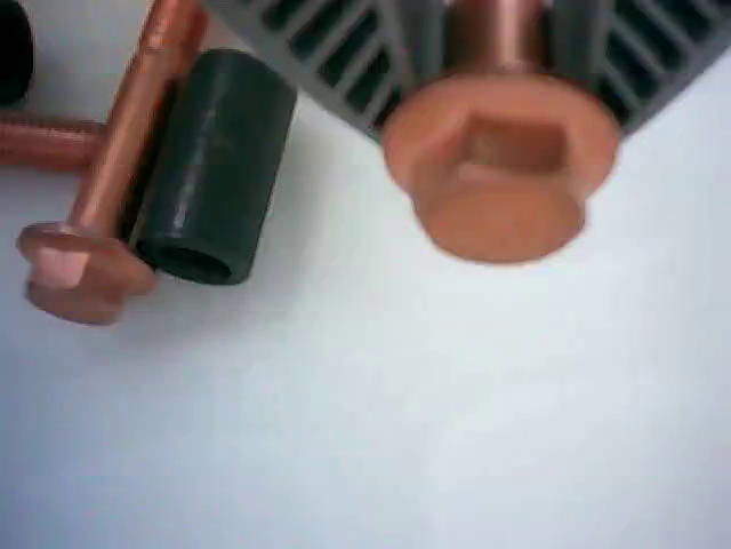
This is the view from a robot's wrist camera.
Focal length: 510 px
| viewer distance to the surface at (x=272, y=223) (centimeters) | 18.4 |
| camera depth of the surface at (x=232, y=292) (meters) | 0.193 |
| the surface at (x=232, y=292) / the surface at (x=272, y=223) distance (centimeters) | 3.1 |
